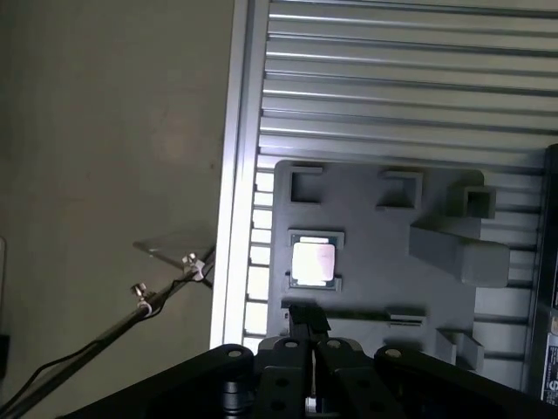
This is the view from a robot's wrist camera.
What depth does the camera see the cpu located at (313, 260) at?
Looks like 34.3 cm.
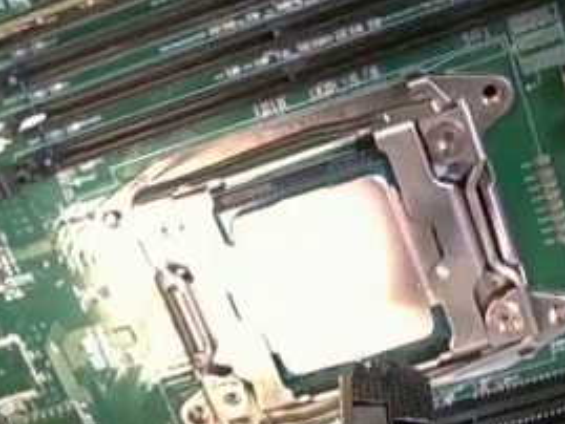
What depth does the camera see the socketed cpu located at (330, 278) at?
Looks like 19.5 cm.
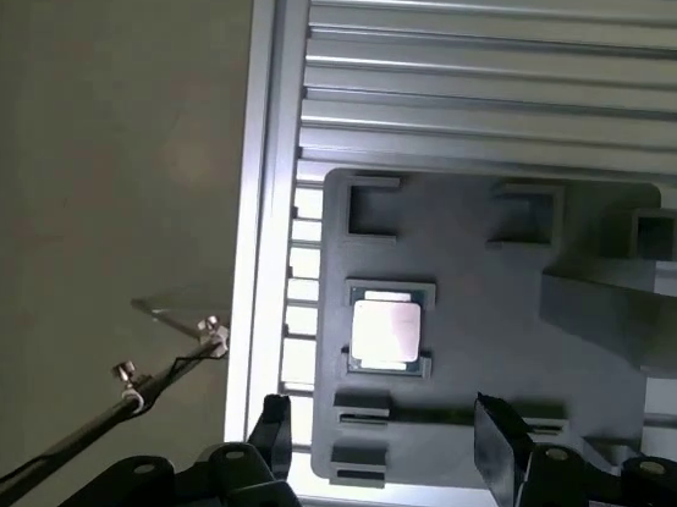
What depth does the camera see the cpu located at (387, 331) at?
Looks like 29.7 cm.
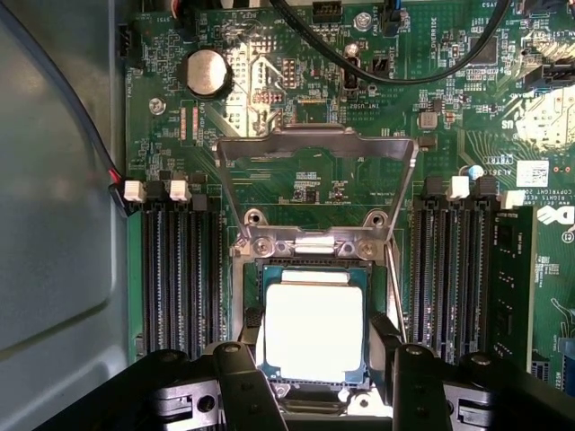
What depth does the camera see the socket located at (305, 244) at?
Looks like 15.8 cm.
